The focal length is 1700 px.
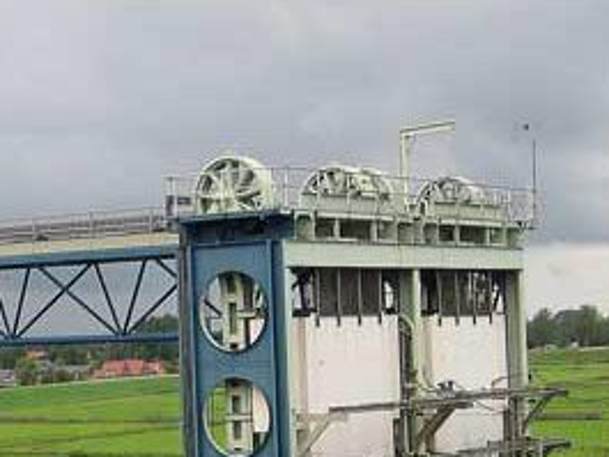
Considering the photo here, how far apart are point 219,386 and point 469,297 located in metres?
7.15

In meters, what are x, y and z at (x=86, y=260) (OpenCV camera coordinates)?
(-3.84, 0.56, 29.76)

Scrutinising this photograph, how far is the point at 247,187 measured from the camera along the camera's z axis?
2626 centimetres

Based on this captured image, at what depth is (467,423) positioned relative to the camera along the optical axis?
31.4 m

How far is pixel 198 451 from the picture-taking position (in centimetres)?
2633

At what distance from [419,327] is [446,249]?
5.49ft

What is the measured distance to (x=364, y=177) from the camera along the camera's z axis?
28.4 meters

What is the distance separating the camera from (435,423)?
2874 cm

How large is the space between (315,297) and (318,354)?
3.00ft

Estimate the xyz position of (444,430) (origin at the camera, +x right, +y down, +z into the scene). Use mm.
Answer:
(2504, 3636, 30833)

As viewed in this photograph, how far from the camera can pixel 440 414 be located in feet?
94.6

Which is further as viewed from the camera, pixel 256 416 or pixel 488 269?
pixel 488 269

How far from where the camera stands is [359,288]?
94.1 ft

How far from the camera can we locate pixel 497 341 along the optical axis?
32918mm

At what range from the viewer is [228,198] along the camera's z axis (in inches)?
1037

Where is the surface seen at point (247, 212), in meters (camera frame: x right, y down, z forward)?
(-0.88, -0.25, 25.96)

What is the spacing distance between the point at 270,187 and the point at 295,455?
409 cm

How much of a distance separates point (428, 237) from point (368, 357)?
9.56ft

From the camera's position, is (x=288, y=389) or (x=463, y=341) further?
(x=463, y=341)

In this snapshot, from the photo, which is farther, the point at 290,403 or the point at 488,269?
the point at 488,269

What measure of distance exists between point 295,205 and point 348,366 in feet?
10.8
